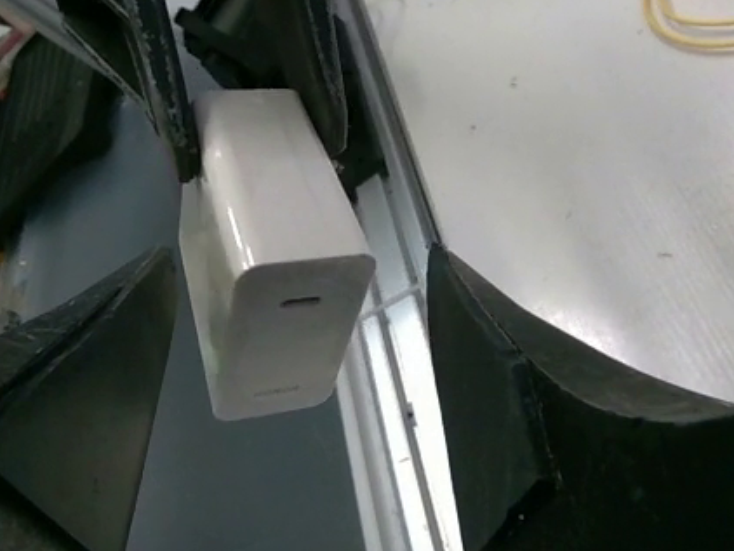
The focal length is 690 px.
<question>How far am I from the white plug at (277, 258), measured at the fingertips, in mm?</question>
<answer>Distance is 24 mm.</answer>
